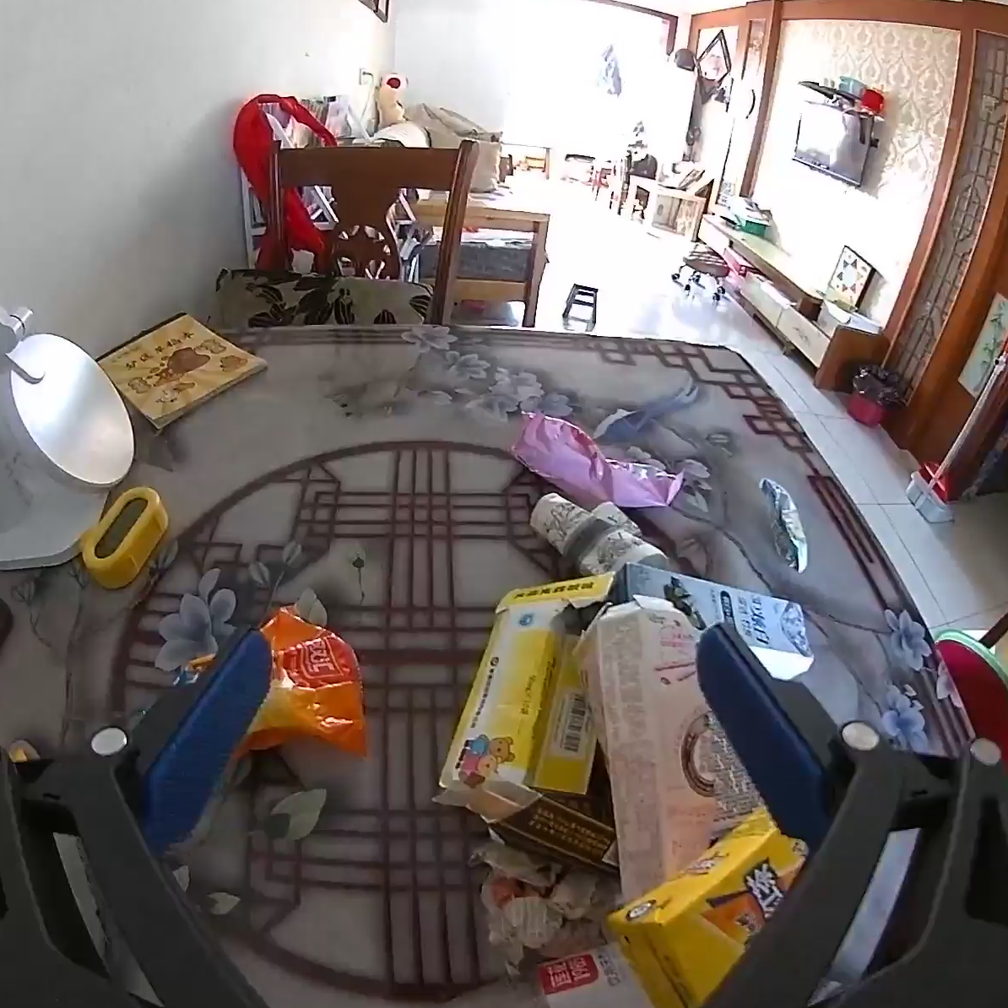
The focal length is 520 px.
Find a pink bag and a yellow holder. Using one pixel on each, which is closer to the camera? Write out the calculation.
Pink bag: pixel (552, 448), depth ≈ 42.3 cm
Yellow holder: pixel (116, 550), depth ≈ 31.4 cm
Depths: 31.4 < 42.3
Closer: yellow holder
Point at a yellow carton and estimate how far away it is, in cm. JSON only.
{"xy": [721, 897], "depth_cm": 11.9}
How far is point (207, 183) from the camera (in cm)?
75.4
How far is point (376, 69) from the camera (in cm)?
210.9
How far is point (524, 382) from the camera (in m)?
0.563
